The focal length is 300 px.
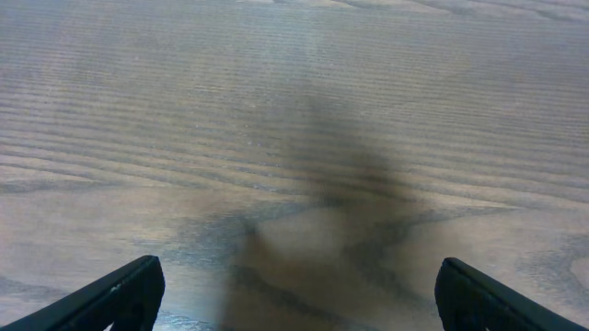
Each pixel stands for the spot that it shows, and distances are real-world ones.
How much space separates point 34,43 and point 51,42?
13 millimetres

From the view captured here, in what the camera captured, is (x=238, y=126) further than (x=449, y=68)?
No

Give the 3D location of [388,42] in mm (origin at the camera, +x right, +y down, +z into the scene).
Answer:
(76, -103, 247)

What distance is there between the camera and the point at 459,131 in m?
0.211

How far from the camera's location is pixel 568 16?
0.266m

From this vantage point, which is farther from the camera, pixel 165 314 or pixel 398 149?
pixel 398 149

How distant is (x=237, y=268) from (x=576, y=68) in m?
0.302

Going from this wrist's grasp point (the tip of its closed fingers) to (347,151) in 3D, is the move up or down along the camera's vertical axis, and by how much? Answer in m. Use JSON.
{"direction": "up", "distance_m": 0.044}

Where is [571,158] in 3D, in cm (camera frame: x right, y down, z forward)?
(19.0, -0.5, 20.4)

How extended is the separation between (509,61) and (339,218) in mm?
198

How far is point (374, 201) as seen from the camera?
7.39 inches

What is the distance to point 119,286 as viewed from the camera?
0.244 feet

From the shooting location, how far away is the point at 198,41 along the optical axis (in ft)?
0.794

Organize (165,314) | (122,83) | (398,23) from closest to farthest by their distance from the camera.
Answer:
(165,314) < (122,83) < (398,23)

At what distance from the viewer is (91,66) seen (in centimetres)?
22.9

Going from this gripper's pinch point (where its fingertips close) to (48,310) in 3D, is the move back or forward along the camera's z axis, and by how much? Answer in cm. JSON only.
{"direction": "back", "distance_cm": 3.4}

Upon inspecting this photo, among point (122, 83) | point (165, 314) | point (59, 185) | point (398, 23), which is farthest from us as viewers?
point (398, 23)

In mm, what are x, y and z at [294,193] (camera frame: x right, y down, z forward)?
(-2, 17, 189)

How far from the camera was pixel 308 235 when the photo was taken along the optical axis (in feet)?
0.583

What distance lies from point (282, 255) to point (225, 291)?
0.037 m

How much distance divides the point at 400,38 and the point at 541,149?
0.441ft

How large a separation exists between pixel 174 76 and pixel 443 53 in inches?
8.47

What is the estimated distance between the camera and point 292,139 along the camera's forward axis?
20.6 cm

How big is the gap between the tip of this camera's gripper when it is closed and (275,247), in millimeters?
81

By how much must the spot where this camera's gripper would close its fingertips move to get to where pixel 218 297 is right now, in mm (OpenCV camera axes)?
(-42, 38, 67)

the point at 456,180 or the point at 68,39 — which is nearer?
the point at 456,180

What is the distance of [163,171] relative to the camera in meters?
0.193
